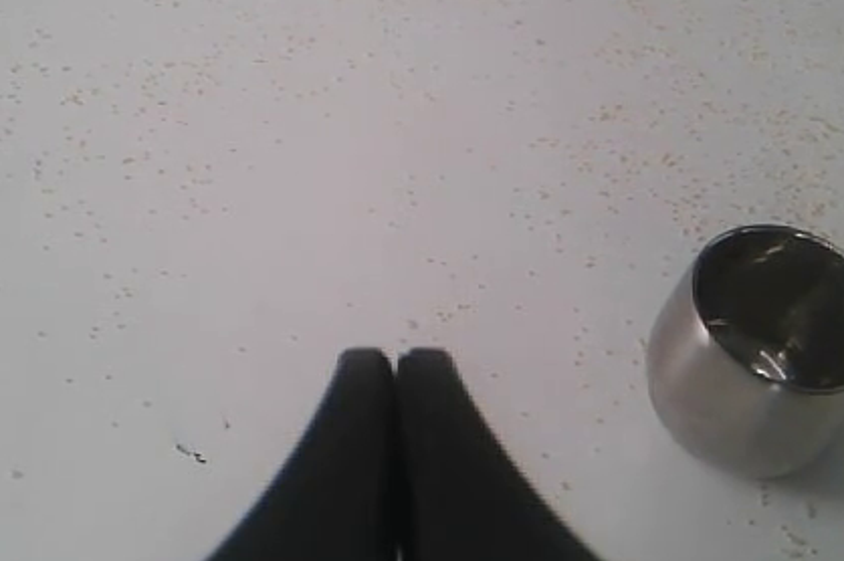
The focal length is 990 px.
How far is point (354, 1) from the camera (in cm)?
54.9
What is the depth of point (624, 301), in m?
0.42
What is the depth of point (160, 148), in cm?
47.4
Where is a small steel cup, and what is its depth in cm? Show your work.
Location: (770, 344)
Edges: (690, 451), (836, 248)
Size in pixels = √((836 − 690)² + (451 − 248)²) = 250 px
Physical size ≈ 9.1 cm
Depth = focal length × physical size ÷ size in pixels = 990 × 9.1 ÷ 250 = 36.0 cm
